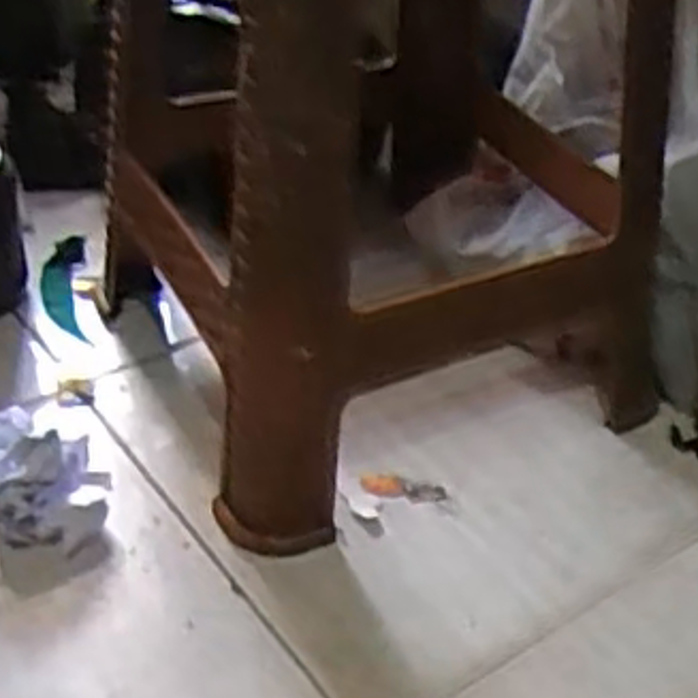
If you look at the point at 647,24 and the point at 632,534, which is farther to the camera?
the point at 632,534

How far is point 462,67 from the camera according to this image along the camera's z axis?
121.6cm

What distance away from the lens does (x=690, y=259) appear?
92.8cm

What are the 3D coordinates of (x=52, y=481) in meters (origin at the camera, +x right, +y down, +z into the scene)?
(-0.199, 0.088, 0.826)

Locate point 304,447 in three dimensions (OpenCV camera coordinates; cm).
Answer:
(-2.9, 6.4, 80.0)

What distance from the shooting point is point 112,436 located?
927 mm

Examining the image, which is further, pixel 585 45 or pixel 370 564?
pixel 585 45

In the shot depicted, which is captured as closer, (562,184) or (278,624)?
(278,624)

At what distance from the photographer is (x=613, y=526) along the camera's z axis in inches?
33.63

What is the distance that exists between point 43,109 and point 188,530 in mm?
619

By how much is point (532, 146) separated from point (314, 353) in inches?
15.27

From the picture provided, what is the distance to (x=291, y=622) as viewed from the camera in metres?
0.78

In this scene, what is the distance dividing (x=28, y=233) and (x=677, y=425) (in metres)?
0.62

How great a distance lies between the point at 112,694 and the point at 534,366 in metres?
0.44

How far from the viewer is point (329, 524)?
0.82 m

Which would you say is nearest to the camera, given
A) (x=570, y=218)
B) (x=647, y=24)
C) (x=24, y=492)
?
(x=647, y=24)

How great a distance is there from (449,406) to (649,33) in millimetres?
362

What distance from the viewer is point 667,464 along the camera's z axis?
91.4cm

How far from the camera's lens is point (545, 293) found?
82.0 centimetres

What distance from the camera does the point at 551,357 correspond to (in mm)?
1026

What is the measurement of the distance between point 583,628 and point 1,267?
1.864ft

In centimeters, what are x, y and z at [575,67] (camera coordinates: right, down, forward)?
(19.5, -24.3, 101.2)

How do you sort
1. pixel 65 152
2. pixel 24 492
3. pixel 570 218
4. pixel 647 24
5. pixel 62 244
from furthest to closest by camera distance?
pixel 65 152 > pixel 62 244 > pixel 570 218 > pixel 24 492 > pixel 647 24
